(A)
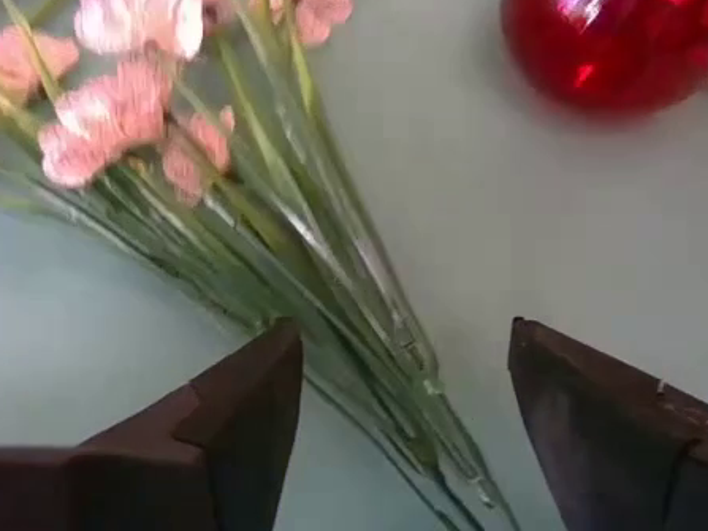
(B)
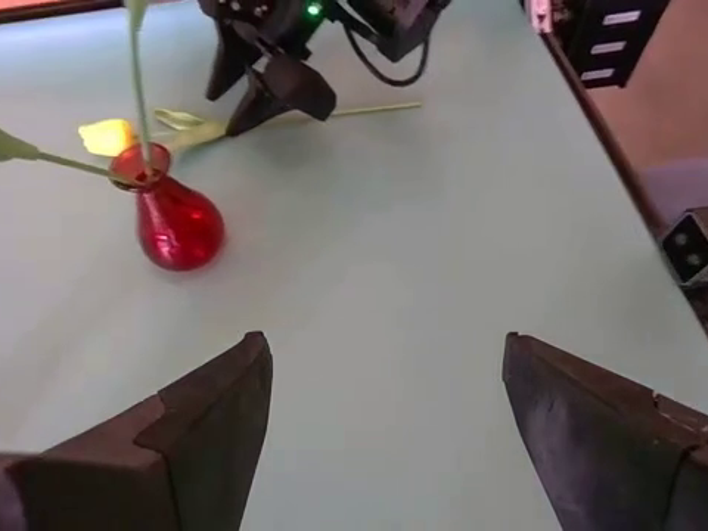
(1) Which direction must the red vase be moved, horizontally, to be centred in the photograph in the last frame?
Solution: Right
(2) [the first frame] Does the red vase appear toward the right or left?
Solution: Right
